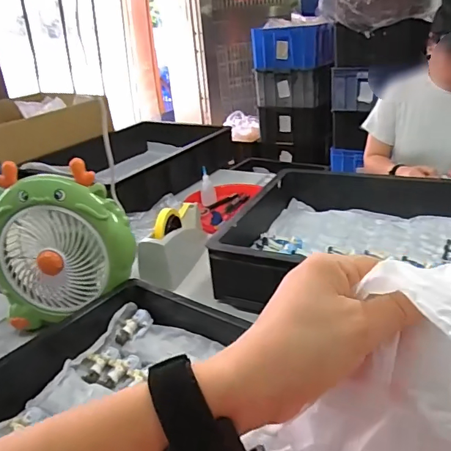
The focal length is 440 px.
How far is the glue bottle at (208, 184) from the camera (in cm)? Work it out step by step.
Endpoints: (203, 166), (209, 206)
True size ≈ 10.6 cm
Size in pixels = √((209 − 203)² + (206 − 166)²) = 40 px
Distance from the camera = focal length × true size ÷ size in pixels = 440 × 10.6 ÷ 40 = 116.6 cm
